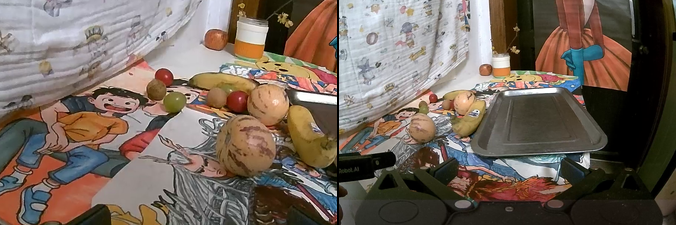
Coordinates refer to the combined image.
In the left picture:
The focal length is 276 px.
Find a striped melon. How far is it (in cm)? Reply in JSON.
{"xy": [245, 144], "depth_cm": 21.6}
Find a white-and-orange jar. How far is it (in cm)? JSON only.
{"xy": [250, 37], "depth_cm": 66.7}
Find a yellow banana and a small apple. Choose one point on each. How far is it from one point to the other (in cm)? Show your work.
Yellow banana: pixel (310, 135), depth: about 26.8 cm
Small apple: pixel (215, 39), depth: about 72.1 cm
Difference in the image plane: about 27.9 cm
Depth difference = 72.1 - 26.8 = 45.3 cm
Straight-line distance = sqrt(difference in the image plane^2 + depth difference^2) = sqrt(27.9^2 + 45.3^2) = 53.2 cm
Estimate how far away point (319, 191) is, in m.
0.23
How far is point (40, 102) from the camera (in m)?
0.26
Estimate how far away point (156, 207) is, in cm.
18.8
